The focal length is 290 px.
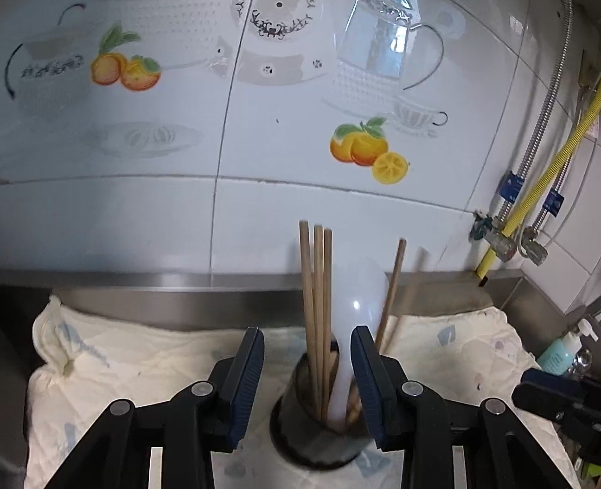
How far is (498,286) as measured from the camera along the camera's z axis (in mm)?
480

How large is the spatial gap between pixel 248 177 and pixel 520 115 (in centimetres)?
38.5

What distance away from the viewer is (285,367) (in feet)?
1.12

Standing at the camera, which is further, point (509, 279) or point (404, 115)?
point (509, 279)

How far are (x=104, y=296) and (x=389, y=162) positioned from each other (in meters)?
0.34

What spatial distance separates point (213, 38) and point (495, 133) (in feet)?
1.15

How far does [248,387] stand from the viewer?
9.0 cm

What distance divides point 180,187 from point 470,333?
0.52m

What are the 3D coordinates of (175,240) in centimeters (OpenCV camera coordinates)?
(-12.6, -0.5, 27.0)

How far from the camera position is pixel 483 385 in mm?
361

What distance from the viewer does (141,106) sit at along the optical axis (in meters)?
0.19

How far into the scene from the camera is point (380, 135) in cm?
26.6

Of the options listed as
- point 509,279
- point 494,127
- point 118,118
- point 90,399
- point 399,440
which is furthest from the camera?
point 509,279

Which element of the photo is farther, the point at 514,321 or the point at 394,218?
the point at 514,321

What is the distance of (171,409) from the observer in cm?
6.6

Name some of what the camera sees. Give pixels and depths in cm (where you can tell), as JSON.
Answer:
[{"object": "steel counter ledge", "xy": [168, 283], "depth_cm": 27.4}, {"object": "white plastic spoon", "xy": [359, 289], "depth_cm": 27.1}, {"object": "tiled wall", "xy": [260, 197], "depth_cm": 27.2}, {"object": "teal bottle", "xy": [559, 353]}, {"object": "yellow hose", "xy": [553, 169]}, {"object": "quilted cloth", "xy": [131, 369], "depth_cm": 27.5}]

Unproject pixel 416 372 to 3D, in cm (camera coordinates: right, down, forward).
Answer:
(17.3, 19.0, 37.2)

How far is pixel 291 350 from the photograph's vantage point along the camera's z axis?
352 millimetres
